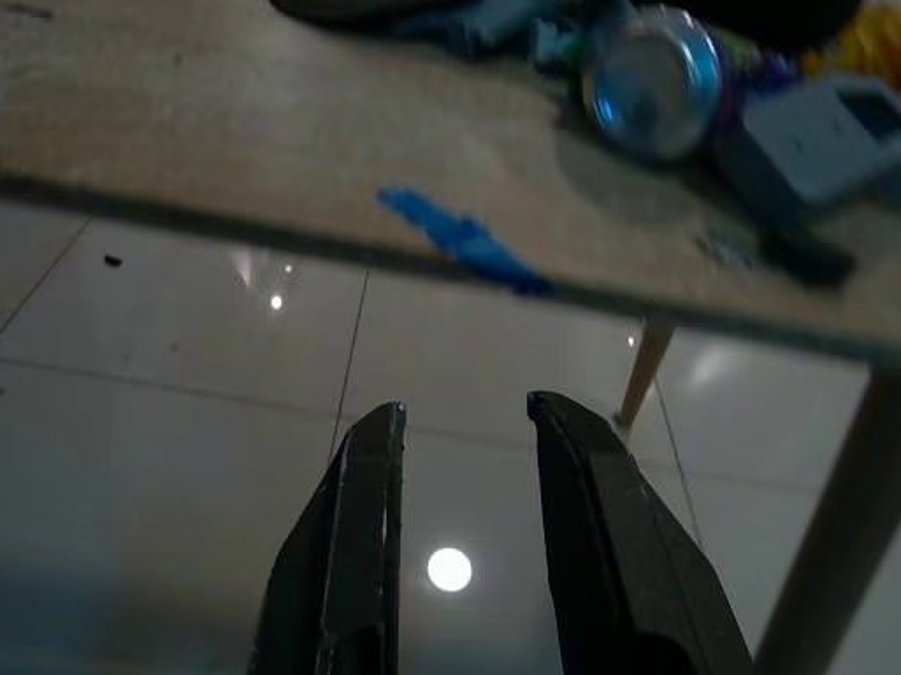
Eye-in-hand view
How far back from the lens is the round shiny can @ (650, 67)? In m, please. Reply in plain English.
The z-distance from the camera to the round shiny can @ (650, 67) is 0.323 m.
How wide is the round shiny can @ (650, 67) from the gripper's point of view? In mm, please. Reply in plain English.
The round shiny can @ (650, 67) is roughly 70 mm across.
